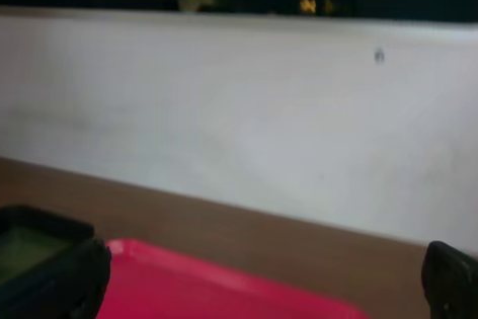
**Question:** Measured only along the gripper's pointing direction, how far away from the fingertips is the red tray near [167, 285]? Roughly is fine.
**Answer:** 10 inches in the pointing direction.

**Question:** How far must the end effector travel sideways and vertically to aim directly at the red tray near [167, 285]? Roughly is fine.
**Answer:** 5 inches to the left and 12 inches down should do it.

